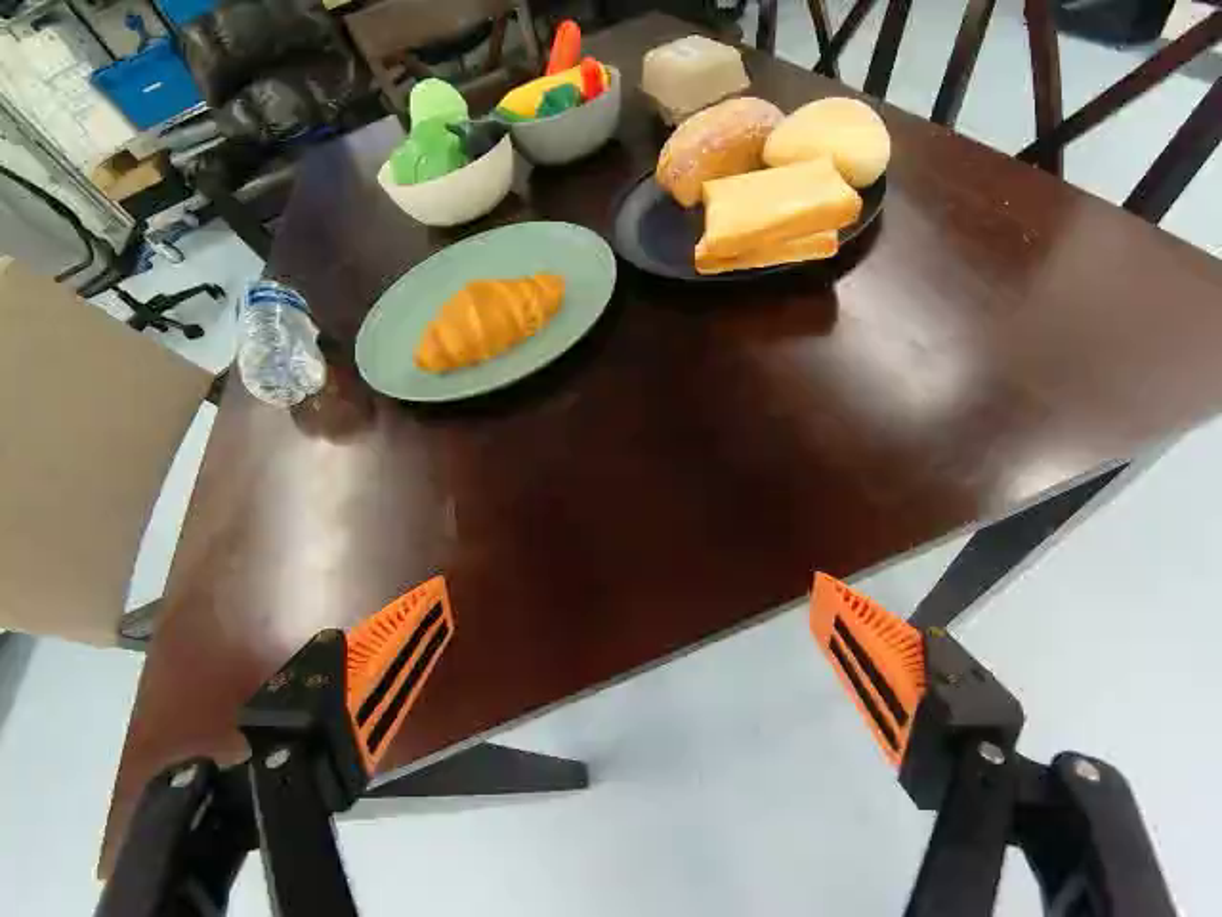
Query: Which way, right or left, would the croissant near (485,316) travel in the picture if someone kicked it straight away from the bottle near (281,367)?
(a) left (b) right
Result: b
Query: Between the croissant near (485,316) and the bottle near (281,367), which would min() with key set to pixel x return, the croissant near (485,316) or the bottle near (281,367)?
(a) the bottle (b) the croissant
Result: a
